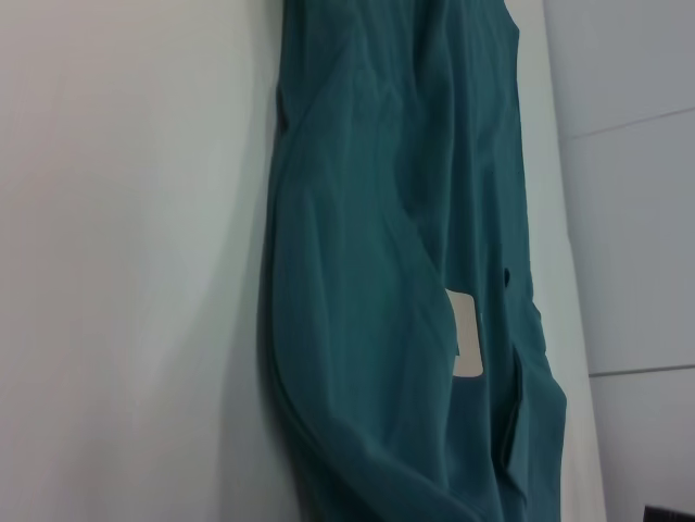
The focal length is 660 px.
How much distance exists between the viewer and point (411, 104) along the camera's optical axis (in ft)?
1.276

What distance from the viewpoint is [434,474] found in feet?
0.902

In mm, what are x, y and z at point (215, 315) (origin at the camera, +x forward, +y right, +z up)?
(196, -37, -15)

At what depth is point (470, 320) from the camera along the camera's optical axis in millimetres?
394

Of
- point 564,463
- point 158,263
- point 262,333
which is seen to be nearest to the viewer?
point 158,263

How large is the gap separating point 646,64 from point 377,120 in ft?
2.983

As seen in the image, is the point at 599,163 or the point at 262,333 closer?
the point at 262,333

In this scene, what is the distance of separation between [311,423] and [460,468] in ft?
0.479

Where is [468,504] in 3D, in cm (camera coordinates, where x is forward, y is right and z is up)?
(32.6, 6.3, -11.7)

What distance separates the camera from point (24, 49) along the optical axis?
150 mm

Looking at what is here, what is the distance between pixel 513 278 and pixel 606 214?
53.5 cm

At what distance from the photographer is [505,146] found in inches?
24.19

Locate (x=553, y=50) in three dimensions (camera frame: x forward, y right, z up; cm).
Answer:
(114.1, 36.4, 36.8)

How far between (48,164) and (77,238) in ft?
0.058

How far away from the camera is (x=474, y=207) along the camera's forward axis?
435 millimetres

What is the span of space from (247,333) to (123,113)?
75mm

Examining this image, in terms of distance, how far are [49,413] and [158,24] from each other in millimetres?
115

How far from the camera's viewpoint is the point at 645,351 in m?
0.916

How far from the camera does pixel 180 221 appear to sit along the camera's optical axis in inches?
7.45

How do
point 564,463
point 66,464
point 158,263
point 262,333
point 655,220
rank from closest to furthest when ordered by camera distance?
point 66,464 < point 158,263 < point 262,333 < point 564,463 < point 655,220

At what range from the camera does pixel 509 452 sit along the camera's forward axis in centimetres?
41.3

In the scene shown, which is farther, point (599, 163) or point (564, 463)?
point (599, 163)

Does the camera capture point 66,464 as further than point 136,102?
No
